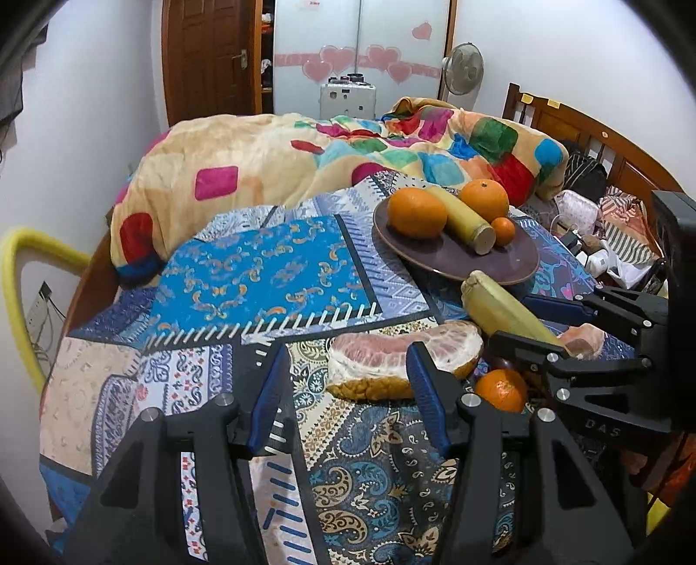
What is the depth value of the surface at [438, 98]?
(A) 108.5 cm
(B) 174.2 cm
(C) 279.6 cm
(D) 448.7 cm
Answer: B
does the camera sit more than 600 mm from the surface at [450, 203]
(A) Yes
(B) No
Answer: B
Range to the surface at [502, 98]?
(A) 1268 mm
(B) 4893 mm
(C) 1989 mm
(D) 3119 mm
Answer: A
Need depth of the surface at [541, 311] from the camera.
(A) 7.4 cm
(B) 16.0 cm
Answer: B
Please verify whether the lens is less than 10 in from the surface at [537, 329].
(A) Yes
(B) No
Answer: A
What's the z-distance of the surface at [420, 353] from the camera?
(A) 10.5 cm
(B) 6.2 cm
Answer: A
